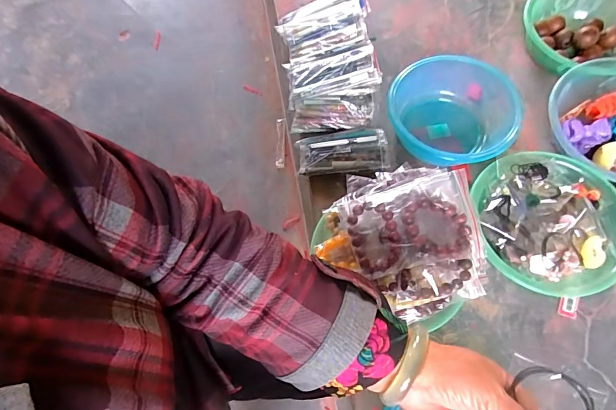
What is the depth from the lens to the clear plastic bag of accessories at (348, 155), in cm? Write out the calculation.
Edges: (298, 158), (389, 148)
Real span across the line of sight ≈ 16.8 cm
Span in pixels = √((389 − 298)² + (158 − 148)²) = 92 px
Focal length ≈ 380 px
Distance from the camera = focal length × real span ÷ span in pixels = 380 × 16.8 ÷ 92 = 69.4 cm
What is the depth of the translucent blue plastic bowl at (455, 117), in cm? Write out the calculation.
Edges: (387, 109), (523, 109)
Real span across the line of sight ≈ 25.0 cm
Span in pixels = 523 − 387 = 136 px
Distance from the camera = focal length × real span ÷ span in pixels = 380 × 25.0 ÷ 136 = 69.9 cm
